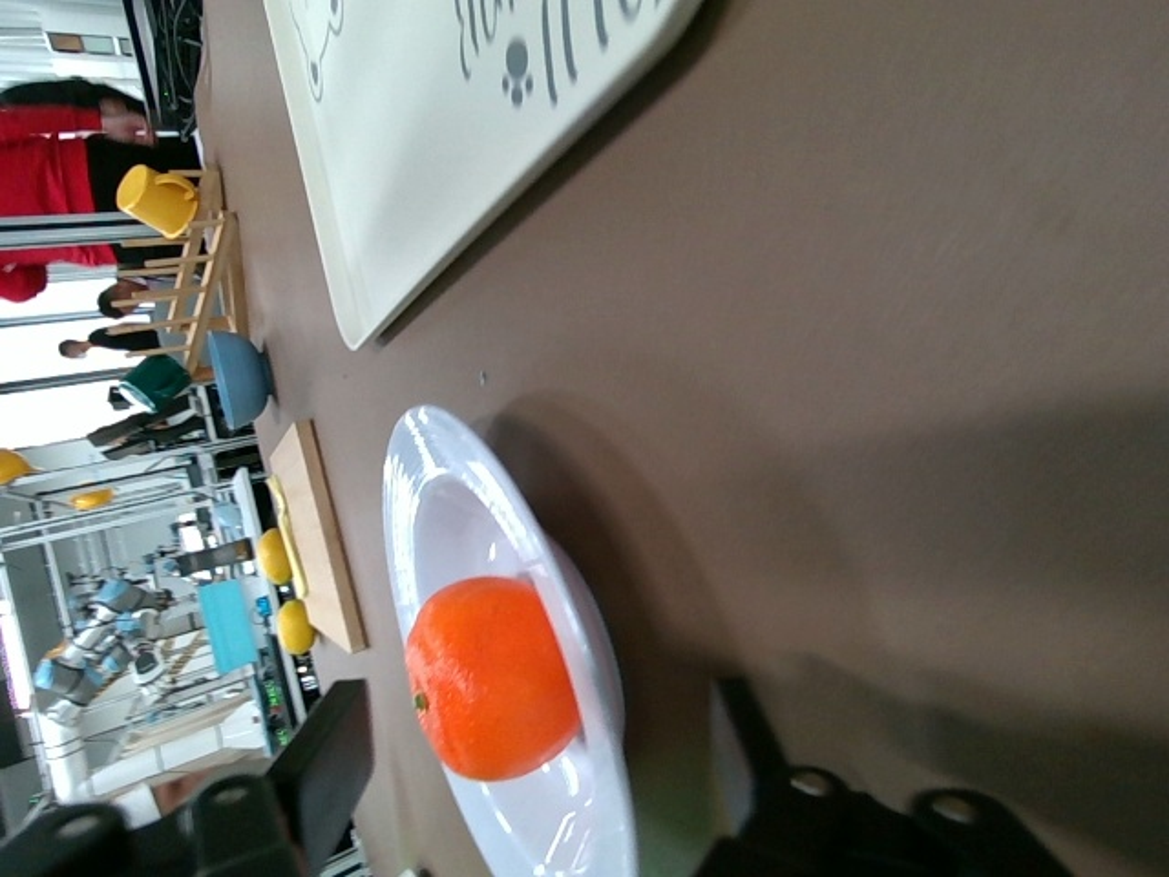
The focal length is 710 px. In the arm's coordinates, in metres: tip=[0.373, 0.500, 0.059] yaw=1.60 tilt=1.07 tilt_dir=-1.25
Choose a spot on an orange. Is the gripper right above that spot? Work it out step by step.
Orange: at (490, 678)
Where the gripper would land: (732, 621)
Offset right in the picture ≈ -0.064 m
Offset up in the picture ≈ -0.045 m
Picture right, in the arm's axes = (cos(yaw), sin(yaw)) = (cos(1.60), sin(1.60)) = (-0.029, 1.000)
Picture up, in the arm's axes = (-sin(yaw), cos(yaw)) = (-1.000, -0.029)
Move = offset right × picture right + offset up × picture up = -0.064 × (-0.029, 1.000) + (-0.045) × (-1.000, -0.029) = (0.047, -0.063) m
Target = tip + move = (0.373, 0.500) + (0.047, -0.063) = (0.420, 0.437) m
Length of the move = √(0.047² + (-0.063)²) = 0.079 m
Lined up (within 0.02 m)? 0.079 ≥ 0.02, so no
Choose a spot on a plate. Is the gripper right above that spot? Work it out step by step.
Plate: at (441, 475)
Where the gripper would land: (732, 621)
Offset right in the picture ≈ -0.140 m
Offset up in the picture ≈ -0.003 m
Picture right, in the arm's axes = (cos(yaw), sin(yaw)) = (cos(1.60), sin(1.60)) = (-0.029, 1.000)
Picture up, in the arm's axes = (-sin(yaw), cos(yaw)) = (-1.000, -0.029)
Move = offset right × picture right + offset up × picture up = -0.140 × (-0.029, 1.000) + (-0.003) × (-1.000, -0.029) = (0.007, -0.140) m
Target = tip + move = (0.373, 0.500) + (0.007, -0.140) = (0.380, 0.360) m
Length of the move = √(0.007² + (-0.140)²) = 0.140 m
Lined up (within 0.02 m)? 0.140 ≥ 0.02, so no
